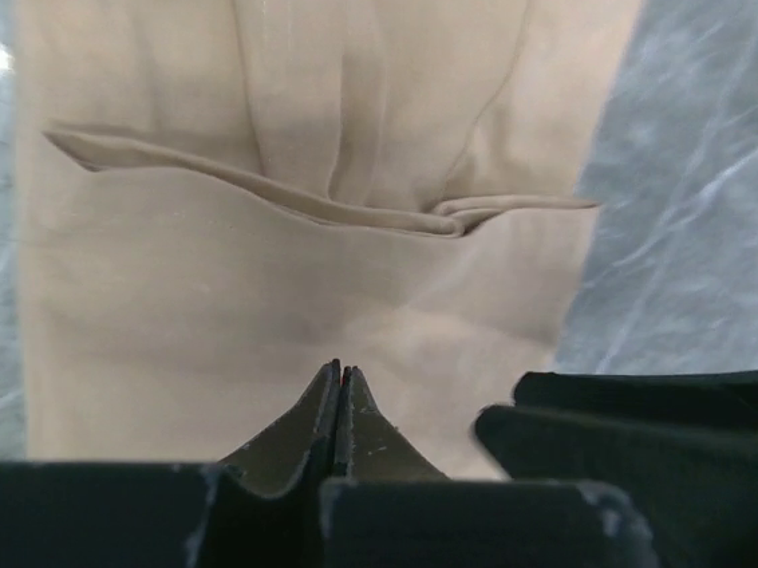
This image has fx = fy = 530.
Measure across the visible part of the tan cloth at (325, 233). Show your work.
True span ≈ 21.8 cm
Opposite edges: (20, 233), (589, 233)
Span in pixels = 589 − 20 = 569 px
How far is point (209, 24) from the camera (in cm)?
16.1
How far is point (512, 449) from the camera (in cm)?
14.8
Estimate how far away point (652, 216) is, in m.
0.292
